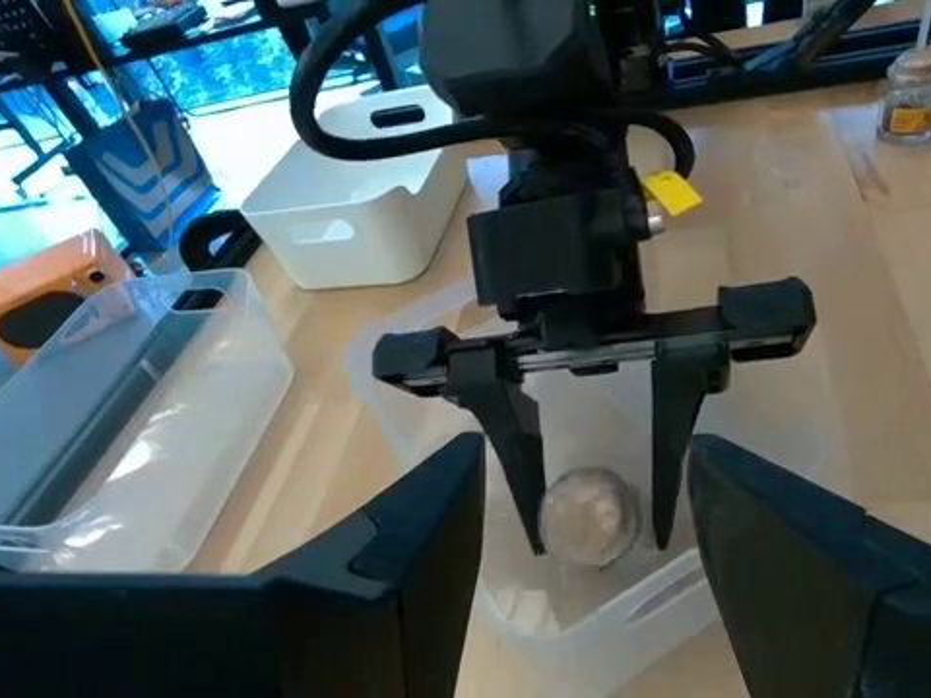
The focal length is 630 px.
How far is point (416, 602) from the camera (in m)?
0.065
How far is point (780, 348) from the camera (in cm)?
25.2
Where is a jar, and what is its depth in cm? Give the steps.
Location: (588, 514)
Opposite edges: (542, 517), (641, 517)
Size in the image = 641 - 542 = 99 px
Real size ~ 3.8 cm
Distance from the camera = focal length * real size / size in the image = 630 * 3.8 / 99 = 24.2 cm
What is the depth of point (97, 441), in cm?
43.6
